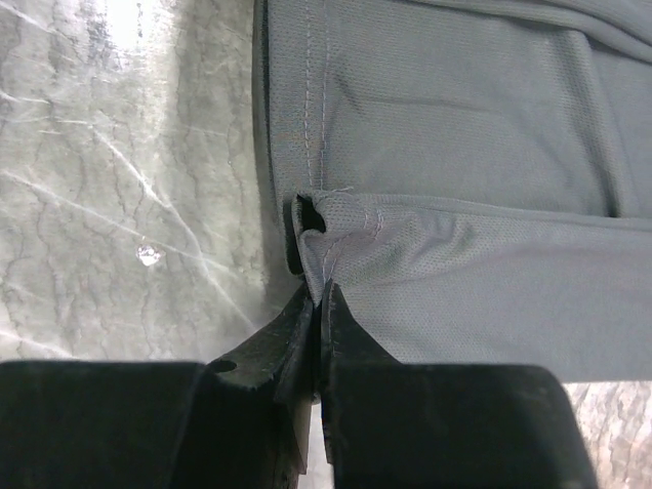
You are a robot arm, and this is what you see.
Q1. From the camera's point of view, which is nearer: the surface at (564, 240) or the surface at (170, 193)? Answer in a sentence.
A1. The nearer one is the surface at (170, 193).

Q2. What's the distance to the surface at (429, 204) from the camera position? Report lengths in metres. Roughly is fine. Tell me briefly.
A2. About 0.16 m from the camera.

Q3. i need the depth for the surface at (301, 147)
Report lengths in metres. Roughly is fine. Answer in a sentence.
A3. I'd say 0.14 m.

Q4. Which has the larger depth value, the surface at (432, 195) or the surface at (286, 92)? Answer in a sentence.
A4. That would be the surface at (432, 195).

